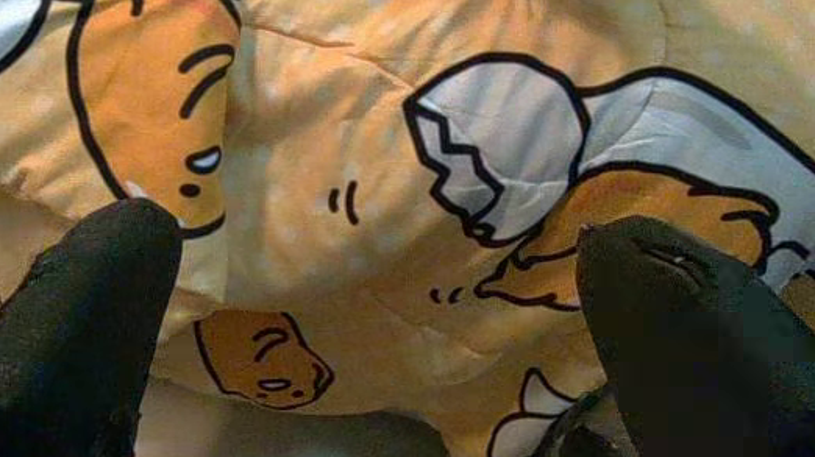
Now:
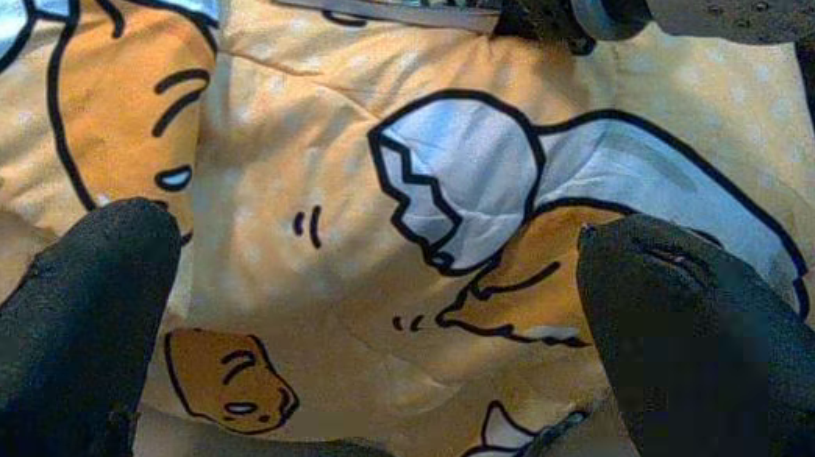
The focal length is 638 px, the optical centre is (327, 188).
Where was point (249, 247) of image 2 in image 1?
[283, 226]
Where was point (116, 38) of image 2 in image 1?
[136, 16]
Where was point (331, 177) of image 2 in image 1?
[366, 150]
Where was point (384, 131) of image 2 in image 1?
[420, 100]
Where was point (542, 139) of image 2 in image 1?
[587, 102]
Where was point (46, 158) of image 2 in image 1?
[70, 146]
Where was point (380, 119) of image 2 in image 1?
[415, 88]
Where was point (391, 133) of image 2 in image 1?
[427, 102]
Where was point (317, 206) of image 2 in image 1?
[353, 181]
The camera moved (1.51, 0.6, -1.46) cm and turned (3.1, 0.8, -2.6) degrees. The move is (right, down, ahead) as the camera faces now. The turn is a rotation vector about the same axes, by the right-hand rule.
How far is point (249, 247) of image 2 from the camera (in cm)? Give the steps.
In image 1: (283, 226)
Lens distortion: small
Corrected for the turn = (283, 226) rotated by (-3.1, -0.8, 2.6) degrees = (271, 259)
Parallax in x = 271 - 249 = 22 px
Pixels from centre = 271 - 327 = -56 px
Depth = (focal length * move right - pixels from centre * move ahead) / parallax = (638 * 1.51 - (-56) * (-1.46)) / 22 = (963.38 - 81.76) / 22 = 881.62 / 22 = 40.1 cm
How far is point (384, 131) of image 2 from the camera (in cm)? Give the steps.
In image 1: (420, 100)
Lens distortion: small
Corrected for the turn = (420, 100) rotated by (-3.1, -0.8, 2.6) degrees = (413, 139)
Parallax in x = 413 - 384 = 29 px
Pixels from centre = 413 - 327 = 86 px
Depth = (focal length * move right - pixels from centre * move ahead) / parallax = (638 * 1.51 - 86 * (-1.46)) / 29 = (963.38 - (-125.56)) / 29 = 1088.94 / 29 = 37.5 cm
